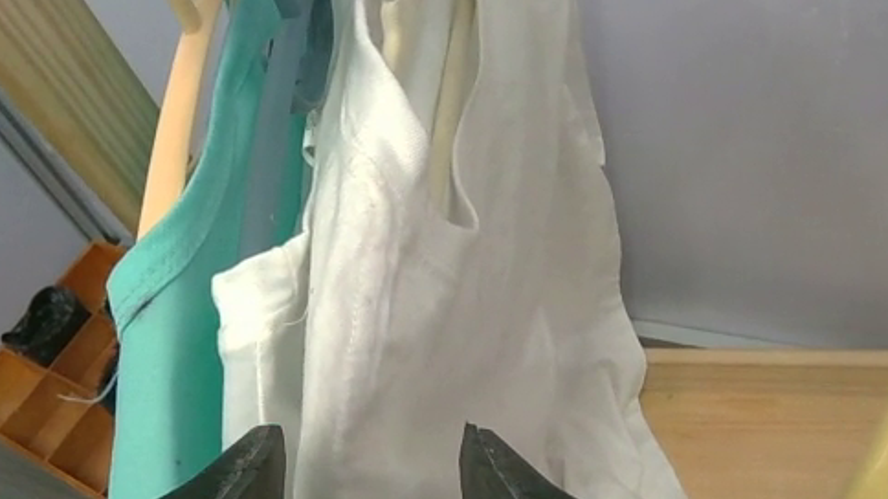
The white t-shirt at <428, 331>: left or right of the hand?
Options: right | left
right
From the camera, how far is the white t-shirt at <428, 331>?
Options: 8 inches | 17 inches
8 inches
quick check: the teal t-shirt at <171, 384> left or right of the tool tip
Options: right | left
left
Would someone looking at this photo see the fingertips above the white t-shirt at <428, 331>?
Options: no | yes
no
